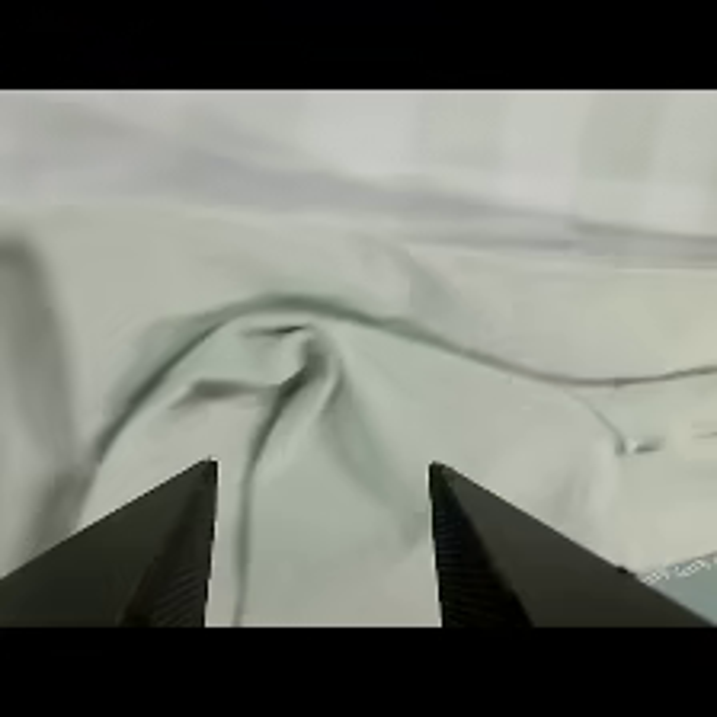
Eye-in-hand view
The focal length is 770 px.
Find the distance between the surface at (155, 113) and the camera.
224 millimetres
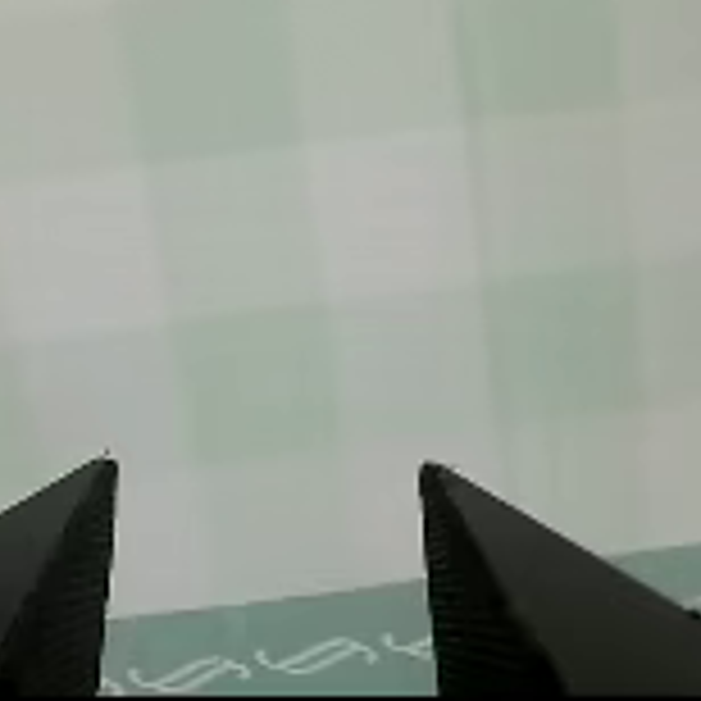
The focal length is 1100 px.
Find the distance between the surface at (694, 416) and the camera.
291 millimetres
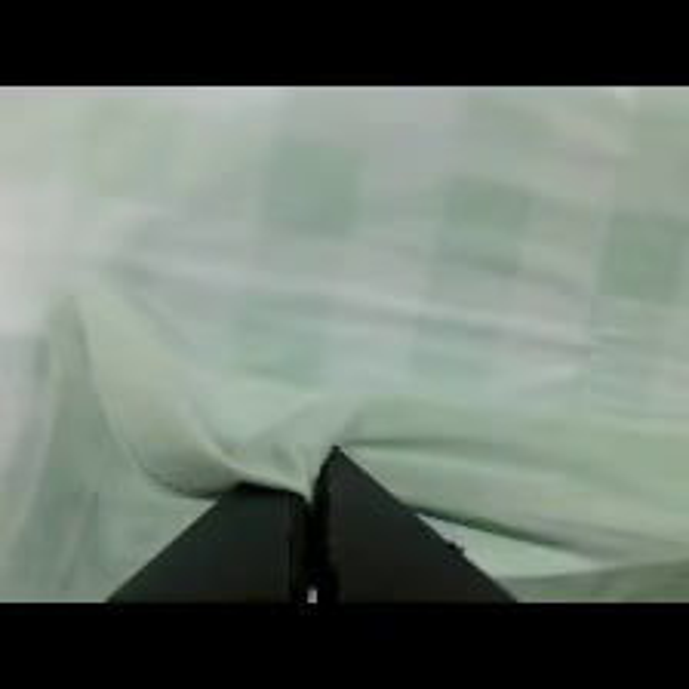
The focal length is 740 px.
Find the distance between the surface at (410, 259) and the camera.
317 millimetres
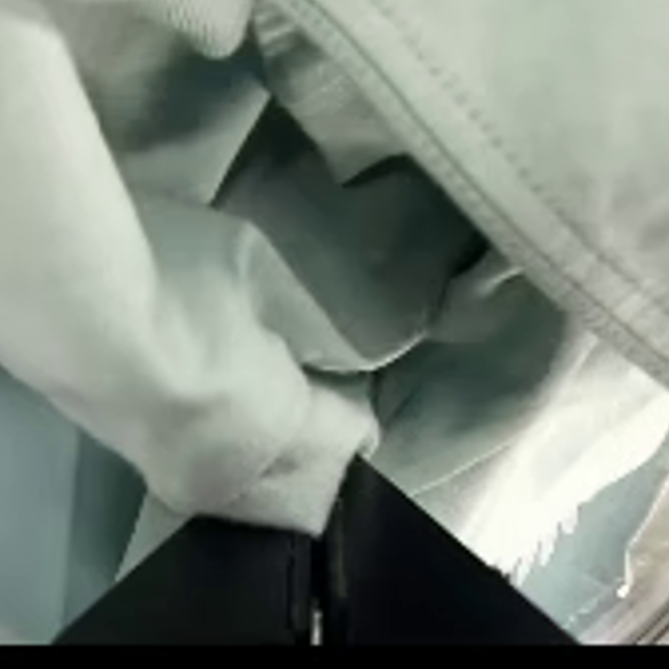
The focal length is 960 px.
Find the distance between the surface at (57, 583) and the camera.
192 millimetres
